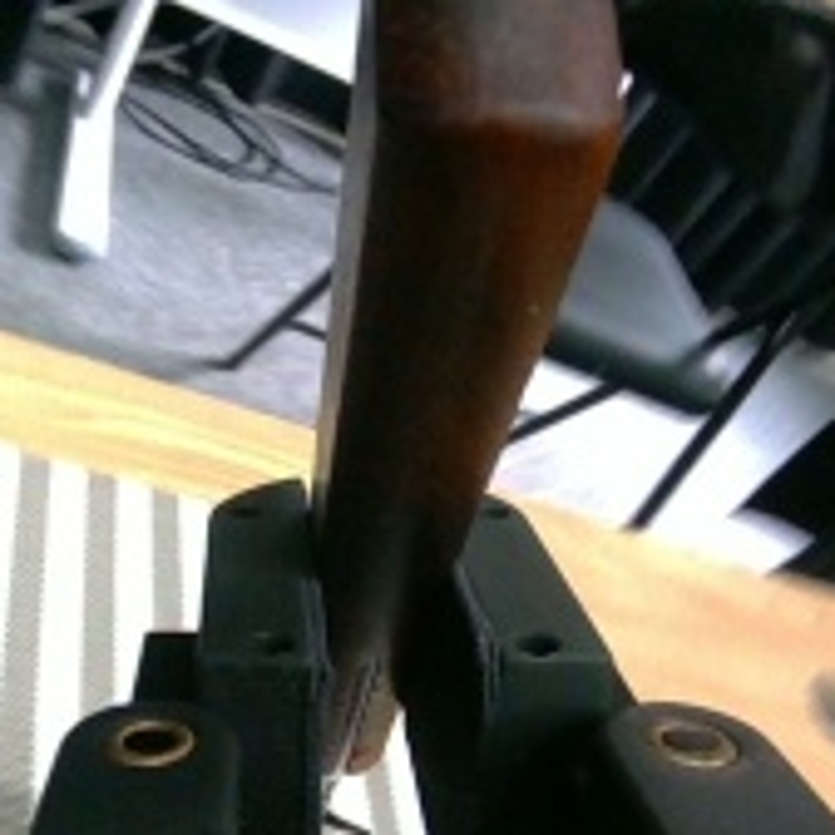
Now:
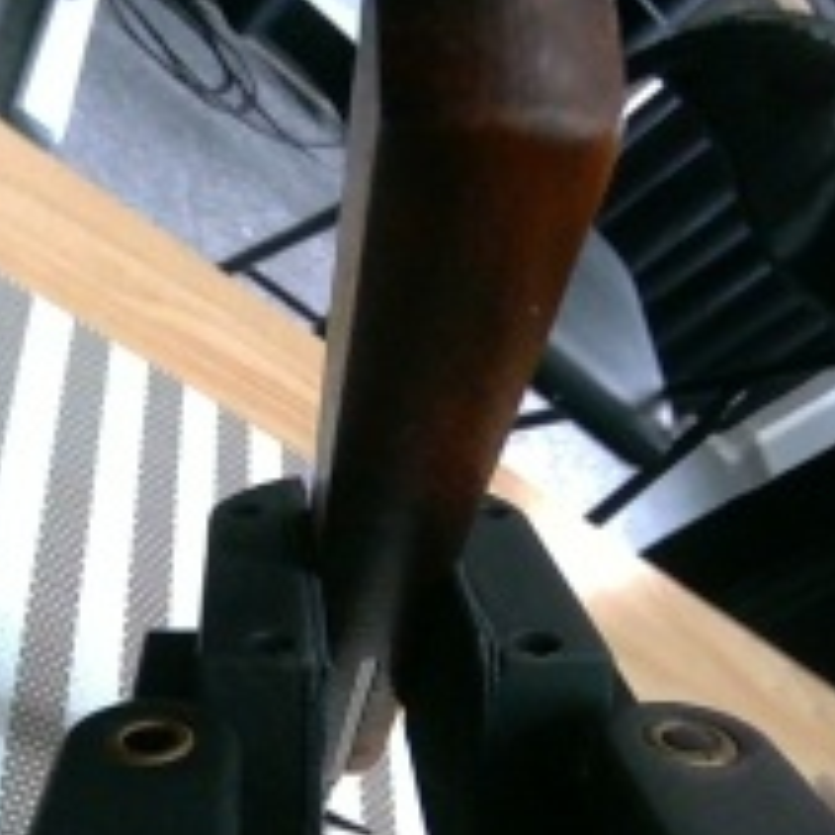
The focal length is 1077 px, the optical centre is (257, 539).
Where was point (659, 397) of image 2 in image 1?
[705, 347]
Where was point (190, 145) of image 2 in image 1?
[225, 221]
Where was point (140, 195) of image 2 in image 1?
[185, 278]
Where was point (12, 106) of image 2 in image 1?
[52, 229]
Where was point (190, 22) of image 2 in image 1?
[202, 107]
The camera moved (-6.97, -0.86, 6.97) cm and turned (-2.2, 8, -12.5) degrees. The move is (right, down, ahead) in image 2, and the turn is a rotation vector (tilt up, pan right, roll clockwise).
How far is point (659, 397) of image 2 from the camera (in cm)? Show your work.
Match in image 1: (705, 347)
Lens distortion: small
With the camera's turn undone = (705, 347) rotated by (2.2, -8, 12.5) degrees = (574, 396)
Shift in x = 574 − 659 = -85 px
Pixels from centre = 574 − 257 = 317 px
Depth = (focal length × move right − pixels from centre × move ahead) ÷ shift = (1077 × (-6.97) − 317 × 6.97) ÷ (-85) = (-7506.69 − 2209.49) ÷ (-85) = -9716.18 ÷ (-85) = 114.3 cm
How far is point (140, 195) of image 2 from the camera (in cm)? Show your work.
Match in image 1: (185, 278)
Lens distortion: small
With the camera's turn undone = (185, 278) rotated by (2.2, -8, 12.5) degrees = (96, 203)
Shift in x = 96 − 140 = -44 px
Pixels from centre = 96 − 257 = -161 px
Depth = (focal length × move right − pixels from centre × move ahead) ÷ shift = (1077 × (-6.97) − (-161) × 6.97) ÷ (-44) = (-7506.69 − (-1122.17)) ÷ (-44) = -6384.52 ÷ (-44) = 145.1 cm
